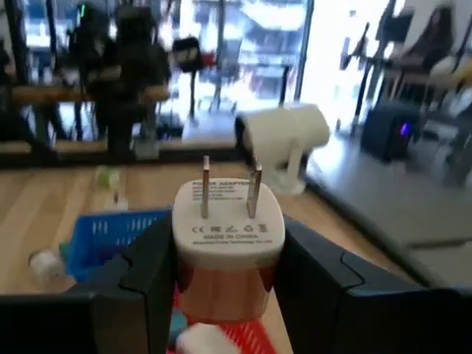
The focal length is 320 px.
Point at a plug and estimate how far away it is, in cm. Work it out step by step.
Pixel: (228, 219)
Edges: (228, 178), (228, 323)
Size in pixels = 323 - 178 = 145 px
Physical size ≈ 4.3 cm
Depth = focal length · physical size / size in pixels = 320 · 4.3 / 145 = 9.5 cm
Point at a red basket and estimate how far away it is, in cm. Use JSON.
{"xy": [248, 334], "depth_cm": 25.9}
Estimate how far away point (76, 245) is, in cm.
35.3
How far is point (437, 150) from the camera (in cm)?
303.2
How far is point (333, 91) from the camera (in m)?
3.806
